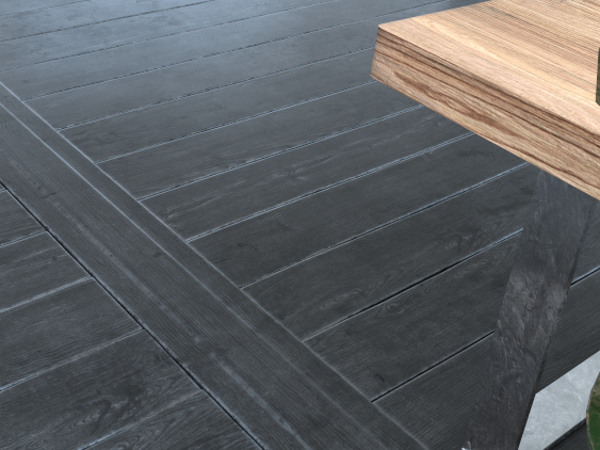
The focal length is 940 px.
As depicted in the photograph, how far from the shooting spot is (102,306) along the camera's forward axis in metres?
1.68

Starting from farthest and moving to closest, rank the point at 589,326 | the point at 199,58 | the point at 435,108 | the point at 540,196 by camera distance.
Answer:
the point at 199,58
the point at 589,326
the point at 540,196
the point at 435,108

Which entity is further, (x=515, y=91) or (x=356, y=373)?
(x=356, y=373)

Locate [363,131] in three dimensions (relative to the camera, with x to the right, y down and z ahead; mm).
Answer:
(160, -234, 2354)

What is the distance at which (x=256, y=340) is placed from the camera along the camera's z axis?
1.65m

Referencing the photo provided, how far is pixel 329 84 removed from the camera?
256 cm

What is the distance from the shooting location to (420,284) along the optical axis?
73.0 inches

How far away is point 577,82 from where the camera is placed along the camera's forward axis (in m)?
0.95

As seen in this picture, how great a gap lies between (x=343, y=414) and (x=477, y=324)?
1.22 feet

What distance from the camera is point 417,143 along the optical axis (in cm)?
234

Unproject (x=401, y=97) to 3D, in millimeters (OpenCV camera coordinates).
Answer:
(275, -346, 2544)

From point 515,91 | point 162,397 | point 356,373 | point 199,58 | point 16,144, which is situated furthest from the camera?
point 199,58

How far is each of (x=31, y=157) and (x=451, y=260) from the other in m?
0.93

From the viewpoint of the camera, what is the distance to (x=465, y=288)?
6.12 ft

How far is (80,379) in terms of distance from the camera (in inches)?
60.0

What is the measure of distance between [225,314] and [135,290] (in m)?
0.17

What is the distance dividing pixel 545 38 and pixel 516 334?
18.6 inches

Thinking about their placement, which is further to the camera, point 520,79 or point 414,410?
point 414,410

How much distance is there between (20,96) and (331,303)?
1.02m

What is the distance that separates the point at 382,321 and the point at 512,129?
865 millimetres

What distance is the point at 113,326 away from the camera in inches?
64.5

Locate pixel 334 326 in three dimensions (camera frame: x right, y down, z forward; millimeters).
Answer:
(60, 179, 1717)

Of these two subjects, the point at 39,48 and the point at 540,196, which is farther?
the point at 39,48
